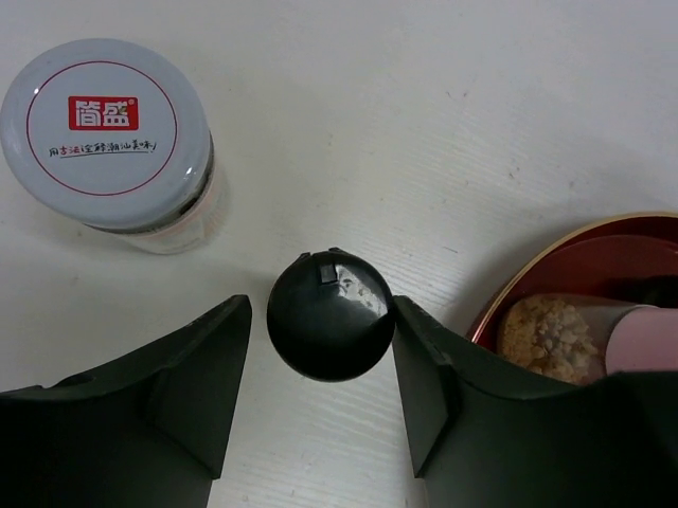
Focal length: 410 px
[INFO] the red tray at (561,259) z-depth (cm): 25.5
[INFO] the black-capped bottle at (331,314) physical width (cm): 4.1
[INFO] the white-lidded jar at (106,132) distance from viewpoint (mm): 130
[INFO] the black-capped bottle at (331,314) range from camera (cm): 12.5
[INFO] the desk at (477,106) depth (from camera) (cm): 26.1
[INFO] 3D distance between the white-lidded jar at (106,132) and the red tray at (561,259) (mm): 252
